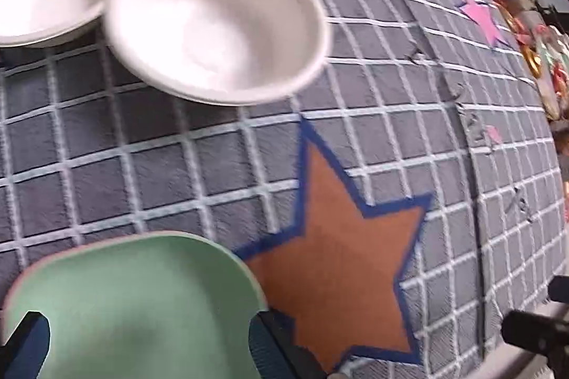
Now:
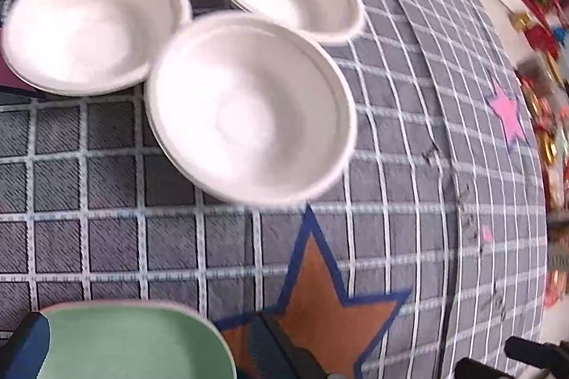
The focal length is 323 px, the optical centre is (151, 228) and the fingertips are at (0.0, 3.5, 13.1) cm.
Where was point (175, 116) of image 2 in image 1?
[141, 41]
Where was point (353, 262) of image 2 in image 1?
[365, 169]
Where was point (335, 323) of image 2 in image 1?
[361, 238]
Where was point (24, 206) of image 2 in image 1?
[2, 171]
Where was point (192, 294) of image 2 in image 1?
[194, 226]
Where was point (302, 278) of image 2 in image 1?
[313, 190]
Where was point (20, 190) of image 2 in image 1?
out of view
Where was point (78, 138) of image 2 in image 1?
[48, 93]
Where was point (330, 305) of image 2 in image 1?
[351, 218]
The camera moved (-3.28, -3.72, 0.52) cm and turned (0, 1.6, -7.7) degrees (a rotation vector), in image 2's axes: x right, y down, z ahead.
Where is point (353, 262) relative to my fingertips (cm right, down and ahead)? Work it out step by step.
Same point in image 1: (365, 169)
Lens distortion: too large to triangulate
Depth by eye ≈ 25.5 cm
Right of the camera ≈ 18.6 cm
Down from the camera ≈ 3.1 cm
Offset = (right, down, depth) − fingertips = (18.6, 3.1, 25.5) − (0.0, 3.5, 13.1) = (18.6, -0.4, 12.4) cm
Between the fingers? no
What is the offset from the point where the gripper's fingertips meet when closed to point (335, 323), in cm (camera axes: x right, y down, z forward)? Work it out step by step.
Same point in image 1: (361, 238)
Lens distortion: too large to triangulate
Depth by eye ≈ 25.4 cm
Right of the camera ≈ 17.0 cm
Down from the camera ≈ 8.7 cm
Offset = (right, down, depth) − fingertips = (17.0, 8.7, 25.4) − (0.0, 3.5, 13.1) = (17.0, 5.2, 12.3) cm
Between the fingers? no
